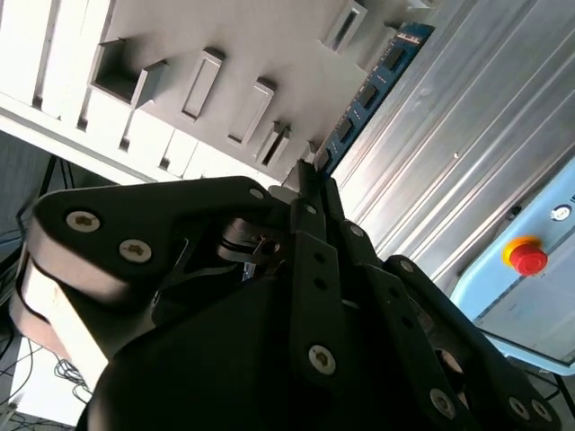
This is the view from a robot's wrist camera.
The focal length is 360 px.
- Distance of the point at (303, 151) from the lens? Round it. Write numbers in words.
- thirty-three centimetres
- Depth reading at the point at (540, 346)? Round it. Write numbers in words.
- forty-two centimetres
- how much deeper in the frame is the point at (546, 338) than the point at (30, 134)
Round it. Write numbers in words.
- nine centimetres
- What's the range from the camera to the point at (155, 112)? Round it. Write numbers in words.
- thirty-one centimetres
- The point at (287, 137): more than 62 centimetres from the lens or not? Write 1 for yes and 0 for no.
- 0
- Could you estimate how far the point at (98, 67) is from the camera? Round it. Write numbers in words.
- twenty-six centimetres
